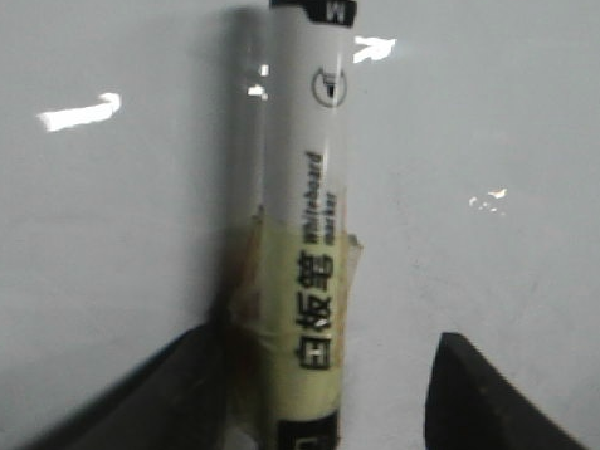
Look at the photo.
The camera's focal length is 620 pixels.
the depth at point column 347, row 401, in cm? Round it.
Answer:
15 cm
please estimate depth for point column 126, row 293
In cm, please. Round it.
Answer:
11 cm
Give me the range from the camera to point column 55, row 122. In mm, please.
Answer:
96 mm
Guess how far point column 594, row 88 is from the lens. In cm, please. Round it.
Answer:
20 cm
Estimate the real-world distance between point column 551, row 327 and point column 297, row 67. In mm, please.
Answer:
155 mm
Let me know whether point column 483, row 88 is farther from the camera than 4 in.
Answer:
Yes
